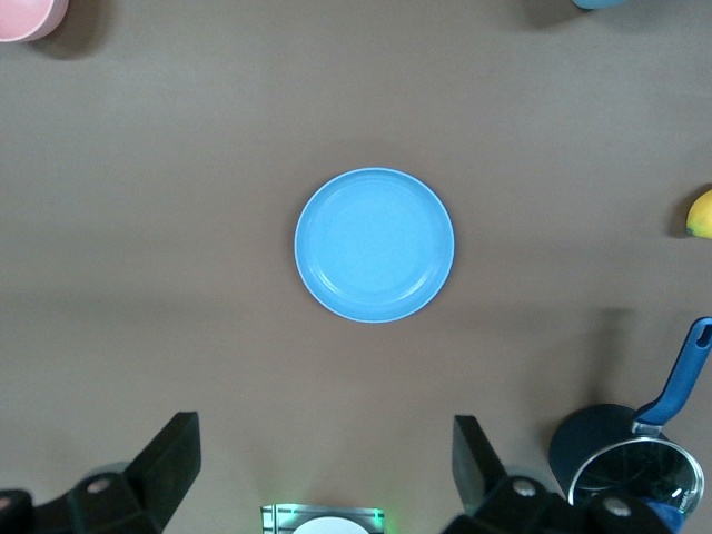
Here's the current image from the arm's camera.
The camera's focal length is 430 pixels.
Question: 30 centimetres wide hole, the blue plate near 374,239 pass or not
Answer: Yes.

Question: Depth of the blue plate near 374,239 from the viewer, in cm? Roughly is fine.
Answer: 55 centimetres.

